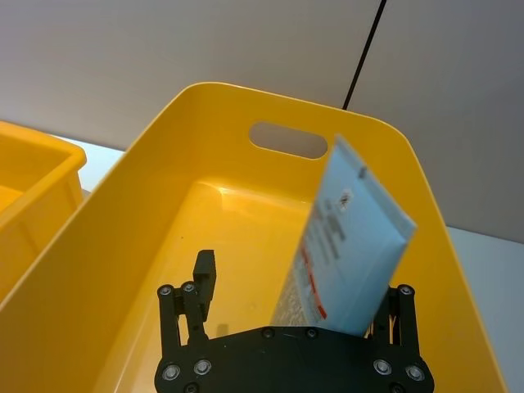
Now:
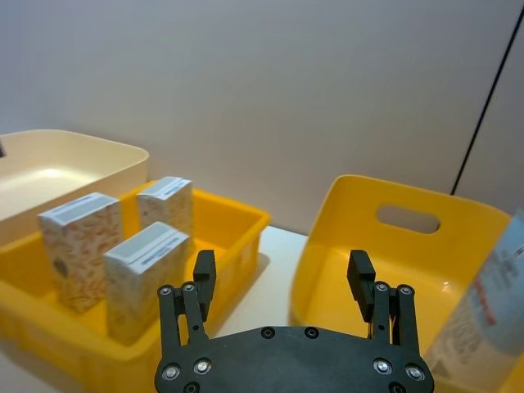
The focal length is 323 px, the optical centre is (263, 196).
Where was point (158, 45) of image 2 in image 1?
out of view
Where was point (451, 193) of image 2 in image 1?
[343, 106]
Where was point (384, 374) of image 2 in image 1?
on the gripper
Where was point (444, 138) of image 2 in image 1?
[338, 24]
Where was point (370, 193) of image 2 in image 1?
[239, 108]
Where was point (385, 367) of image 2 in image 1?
on the gripper
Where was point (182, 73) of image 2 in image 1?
out of view
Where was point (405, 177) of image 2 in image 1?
[287, 82]
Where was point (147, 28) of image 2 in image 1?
out of view
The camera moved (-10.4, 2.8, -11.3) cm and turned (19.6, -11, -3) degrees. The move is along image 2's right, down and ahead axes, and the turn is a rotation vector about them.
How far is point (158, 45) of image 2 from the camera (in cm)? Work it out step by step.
In image 1: out of view, so can't triangulate
Depth ≈ 47.0 cm
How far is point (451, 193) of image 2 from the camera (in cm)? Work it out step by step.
In image 1: (343, 106)
Lens distortion: small
With the camera's turn undone = (343, 106) rotated by (-19.6, 11, 3) degrees = (411, 223)
Shift in x = 411 - 451 = -40 px
Pixels from centre = 411 - 263 = 148 px
Depth = (focal length · move right - pixels from centre · move ahead) / shift = (323 · (-10.4) - 148 · (-11.3)) / (-40) = (-3359.2 - (-1672.4)) / (-40) = -1686.8 / (-40) = 42.2 cm
